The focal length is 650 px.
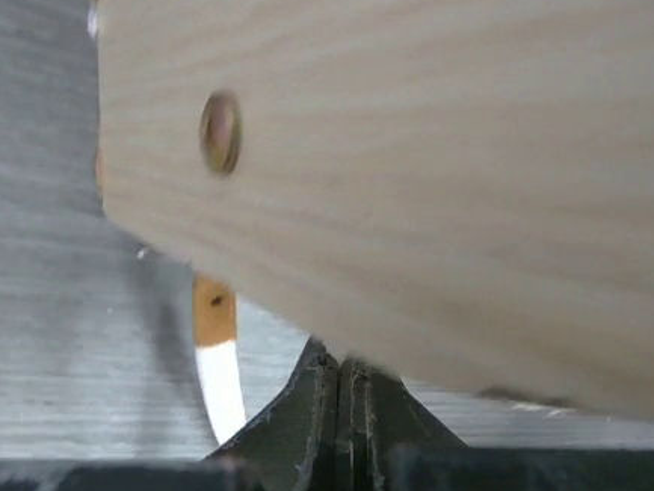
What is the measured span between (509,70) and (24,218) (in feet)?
0.50

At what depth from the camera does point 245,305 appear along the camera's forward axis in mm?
208

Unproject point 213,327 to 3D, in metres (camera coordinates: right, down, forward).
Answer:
(-0.033, 0.024, 0.194)

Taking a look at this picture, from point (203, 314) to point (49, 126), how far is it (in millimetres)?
65

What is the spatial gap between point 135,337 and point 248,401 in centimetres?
4.4

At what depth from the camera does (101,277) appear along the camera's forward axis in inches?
7.33

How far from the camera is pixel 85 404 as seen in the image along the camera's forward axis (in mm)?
189

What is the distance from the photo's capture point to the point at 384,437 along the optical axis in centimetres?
8.6

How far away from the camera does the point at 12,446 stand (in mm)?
181

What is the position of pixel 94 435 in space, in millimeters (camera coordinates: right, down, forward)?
(-68, 56, 191)

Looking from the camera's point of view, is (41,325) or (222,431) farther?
(222,431)

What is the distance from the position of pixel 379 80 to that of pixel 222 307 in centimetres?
13.3

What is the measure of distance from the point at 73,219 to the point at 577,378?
0.16 metres

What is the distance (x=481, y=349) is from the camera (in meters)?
0.06

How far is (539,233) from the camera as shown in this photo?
0.05 meters

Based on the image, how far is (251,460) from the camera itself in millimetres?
79

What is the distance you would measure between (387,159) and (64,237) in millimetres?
135

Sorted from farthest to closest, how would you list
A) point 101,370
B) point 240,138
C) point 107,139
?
point 101,370 → point 107,139 → point 240,138

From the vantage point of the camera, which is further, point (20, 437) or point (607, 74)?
point (20, 437)

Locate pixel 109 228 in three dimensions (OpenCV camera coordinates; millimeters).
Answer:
(-60, -4, 185)

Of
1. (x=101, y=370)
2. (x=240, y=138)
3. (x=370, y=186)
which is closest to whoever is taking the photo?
(x=370, y=186)

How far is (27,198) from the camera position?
174mm

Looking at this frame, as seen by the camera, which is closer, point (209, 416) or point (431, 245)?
point (431, 245)
